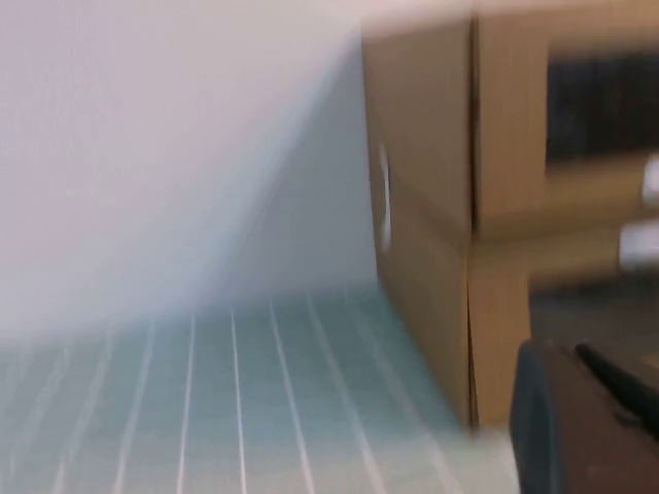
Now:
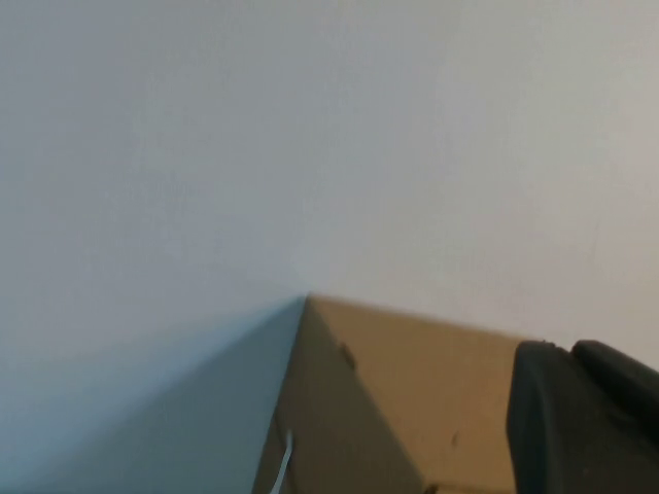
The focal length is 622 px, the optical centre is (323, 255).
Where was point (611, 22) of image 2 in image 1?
out of view
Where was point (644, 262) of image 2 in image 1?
out of view
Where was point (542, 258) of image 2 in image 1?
out of view
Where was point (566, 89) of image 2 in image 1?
out of view
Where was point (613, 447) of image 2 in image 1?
on the gripper
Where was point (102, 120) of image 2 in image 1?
out of view
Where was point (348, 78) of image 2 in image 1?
out of view
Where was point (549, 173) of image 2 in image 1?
out of view
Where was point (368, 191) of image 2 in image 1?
out of view
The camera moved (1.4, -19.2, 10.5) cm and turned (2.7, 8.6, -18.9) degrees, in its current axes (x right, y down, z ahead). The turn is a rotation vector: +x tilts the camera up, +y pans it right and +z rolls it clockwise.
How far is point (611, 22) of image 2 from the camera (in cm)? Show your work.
Match in image 1: out of view, so can't triangulate
Depth ~ 46.5 cm
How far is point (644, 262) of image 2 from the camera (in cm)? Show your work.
Match in image 1: out of view, so can't triangulate
Depth ~ 54.4 cm
